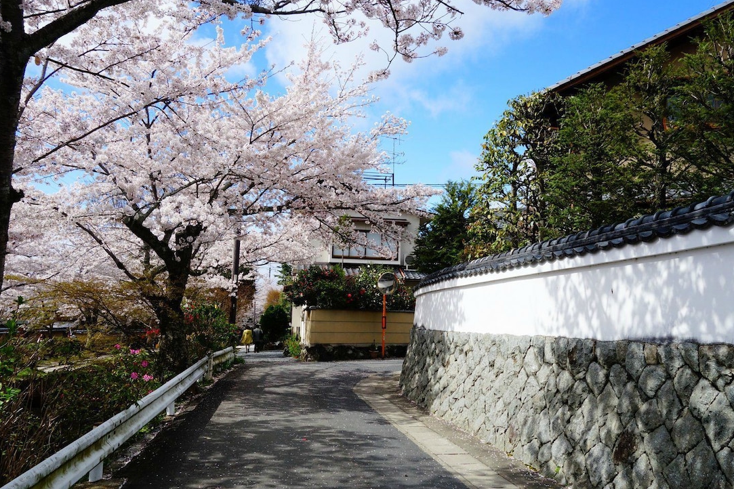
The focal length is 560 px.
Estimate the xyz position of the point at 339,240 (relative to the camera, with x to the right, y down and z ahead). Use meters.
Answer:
(-0.78, -0.12, 15.78)

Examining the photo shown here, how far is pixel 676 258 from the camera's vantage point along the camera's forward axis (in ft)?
15.6

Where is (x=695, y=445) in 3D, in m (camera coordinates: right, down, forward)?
(2.52, 1.54, 4.21)

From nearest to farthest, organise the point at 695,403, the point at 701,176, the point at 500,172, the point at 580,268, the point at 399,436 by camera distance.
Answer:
the point at 695,403 → the point at 580,268 → the point at 399,436 → the point at 701,176 → the point at 500,172

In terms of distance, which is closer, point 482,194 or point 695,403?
point 695,403

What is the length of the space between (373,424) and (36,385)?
488 cm

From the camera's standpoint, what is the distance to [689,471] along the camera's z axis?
4.20 m

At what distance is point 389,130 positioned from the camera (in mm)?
15579

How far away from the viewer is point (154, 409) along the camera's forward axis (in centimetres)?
755

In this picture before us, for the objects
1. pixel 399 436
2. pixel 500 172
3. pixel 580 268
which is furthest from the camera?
pixel 500 172

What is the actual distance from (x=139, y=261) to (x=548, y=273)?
13146 millimetres

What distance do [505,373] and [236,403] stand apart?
529cm

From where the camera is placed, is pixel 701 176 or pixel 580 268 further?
pixel 701 176

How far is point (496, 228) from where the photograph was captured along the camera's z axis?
43.9ft

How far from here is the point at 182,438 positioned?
7.38m

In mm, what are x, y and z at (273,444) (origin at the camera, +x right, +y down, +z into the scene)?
(-1181, 2533, 7075)

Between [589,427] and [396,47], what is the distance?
5.37m

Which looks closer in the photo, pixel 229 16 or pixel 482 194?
pixel 229 16

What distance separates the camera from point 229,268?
2683 cm

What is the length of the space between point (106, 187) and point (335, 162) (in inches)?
206

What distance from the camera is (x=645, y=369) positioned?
4.94 metres

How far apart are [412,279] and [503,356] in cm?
2354

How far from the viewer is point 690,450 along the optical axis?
4238 mm
